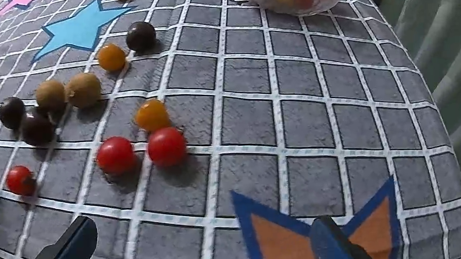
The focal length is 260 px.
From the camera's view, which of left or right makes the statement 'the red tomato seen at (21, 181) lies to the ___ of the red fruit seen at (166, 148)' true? Left.
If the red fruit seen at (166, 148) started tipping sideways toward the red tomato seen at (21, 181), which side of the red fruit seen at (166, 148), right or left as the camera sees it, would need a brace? Left.
